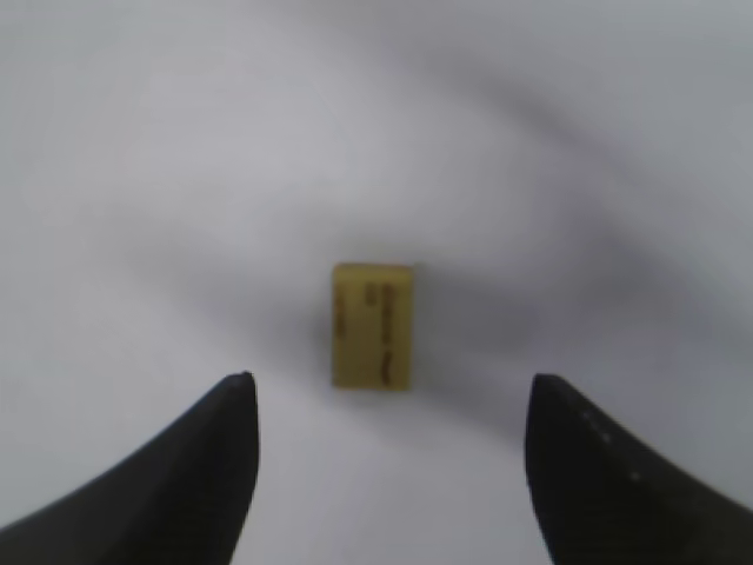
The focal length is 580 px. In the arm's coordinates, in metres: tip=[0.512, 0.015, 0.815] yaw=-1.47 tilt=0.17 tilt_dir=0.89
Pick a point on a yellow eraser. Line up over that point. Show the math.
Yellow eraser: pixel (373, 324)
Spot straight below the gripper: (401, 355)
Offset right in the picture ≈ -0.008 m
Offset up in the picture ≈ 0.008 m
Picture right, in the arm's axes = (cos(yaw), sin(yaw)) = (cos(-1.47), sin(-1.47)) = (0.101, -0.995)
Picture up, in the arm's axes = (-sin(yaw), cos(yaw)) = (0.995, 0.101)
Move = offset right * picture right + offset up * picture up = -0.008 * (0.101, -0.995) + 0.008 * (0.995, 0.101) = (0.007, 0.009) m
Target = tip + move = (0.512, 0.015) + (0.007, 0.009) = (0.519, 0.024) m
Length of the move = sqrt(0.007^2 + 0.009^2) = 0.011 m
Lined up already (within 0.02 m)? 0.011 < 0.02, so yes
